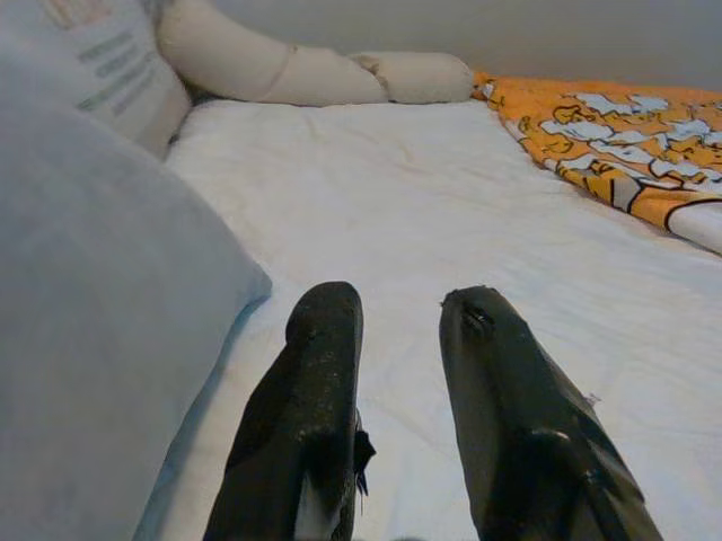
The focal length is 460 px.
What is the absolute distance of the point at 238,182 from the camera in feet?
2.08

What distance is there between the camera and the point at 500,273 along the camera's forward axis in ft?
1.61

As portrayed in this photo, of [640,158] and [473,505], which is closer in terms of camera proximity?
[473,505]

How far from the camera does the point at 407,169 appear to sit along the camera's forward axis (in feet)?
2.36

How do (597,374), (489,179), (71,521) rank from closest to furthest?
(71,521), (597,374), (489,179)

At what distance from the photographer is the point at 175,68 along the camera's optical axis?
2.903 ft

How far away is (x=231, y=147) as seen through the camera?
0.74 m

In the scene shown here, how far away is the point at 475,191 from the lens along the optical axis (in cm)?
66.6

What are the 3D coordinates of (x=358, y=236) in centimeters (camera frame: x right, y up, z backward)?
(-0.7, 4.3, -54.0)

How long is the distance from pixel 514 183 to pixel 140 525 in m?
0.63

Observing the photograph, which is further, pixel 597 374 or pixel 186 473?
pixel 597 374

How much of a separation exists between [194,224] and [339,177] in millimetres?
374

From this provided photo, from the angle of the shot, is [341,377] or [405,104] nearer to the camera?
[341,377]

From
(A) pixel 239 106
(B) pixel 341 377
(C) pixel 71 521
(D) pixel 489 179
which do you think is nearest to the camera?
(B) pixel 341 377

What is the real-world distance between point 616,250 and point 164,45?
841 millimetres

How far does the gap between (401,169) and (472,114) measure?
0.35m

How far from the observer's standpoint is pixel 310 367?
6.8 cm

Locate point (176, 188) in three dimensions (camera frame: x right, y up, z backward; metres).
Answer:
(-0.133, 0.060, -0.326)

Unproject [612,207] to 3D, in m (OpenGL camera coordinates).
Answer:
(0.345, 0.092, -0.640)

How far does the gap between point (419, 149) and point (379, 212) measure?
9.99 inches

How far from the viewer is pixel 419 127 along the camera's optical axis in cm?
88.2

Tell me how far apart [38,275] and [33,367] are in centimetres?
4.4

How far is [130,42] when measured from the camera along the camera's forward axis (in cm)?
63.8
